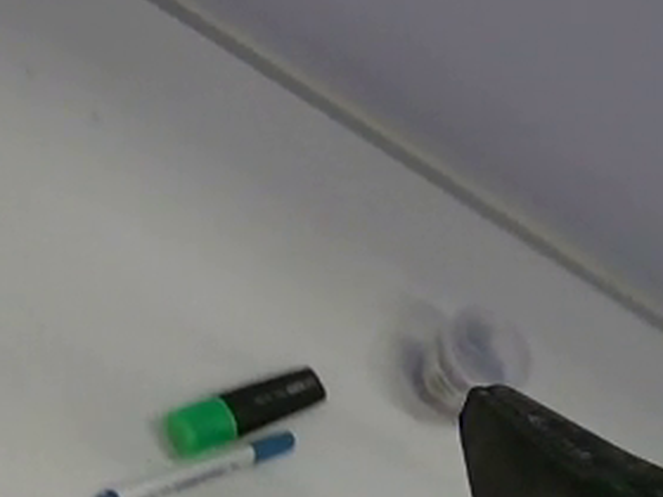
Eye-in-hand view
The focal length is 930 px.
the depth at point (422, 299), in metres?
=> It's roughly 0.651 m from the lens.
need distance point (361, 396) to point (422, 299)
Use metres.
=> roughly 0.108 m
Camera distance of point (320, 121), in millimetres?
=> 703 mm or so.
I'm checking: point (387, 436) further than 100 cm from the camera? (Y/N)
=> N
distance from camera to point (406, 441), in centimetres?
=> Somewhere near 56.8 cm.
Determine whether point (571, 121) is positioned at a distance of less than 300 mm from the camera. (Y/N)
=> N
